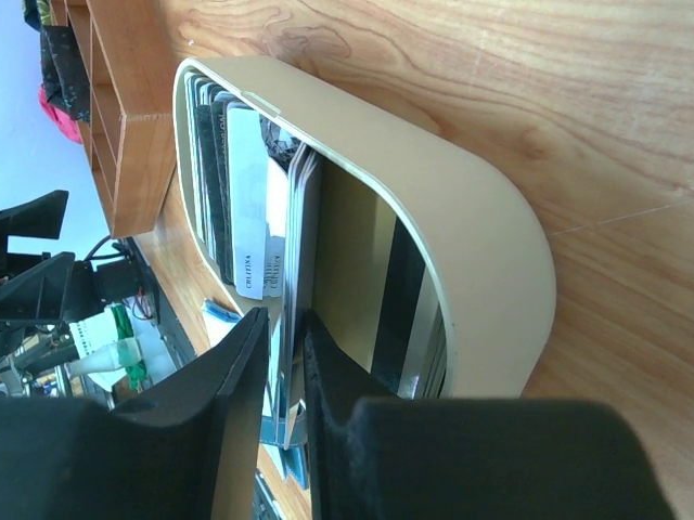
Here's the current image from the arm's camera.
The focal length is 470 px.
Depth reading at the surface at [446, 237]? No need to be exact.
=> The surface at [446, 237] has a depth from the camera of 101 millimetres.
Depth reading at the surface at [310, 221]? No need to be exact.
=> The surface at [310, 221] has a depth from the camera of 142 millimetres.
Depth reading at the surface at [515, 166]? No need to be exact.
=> The surface at [515, 166] has a depth from the camera of 126 millimetres.
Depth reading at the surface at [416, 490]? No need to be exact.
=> The surface at [416, 490] has a depth from the camera of 30 millimetres.
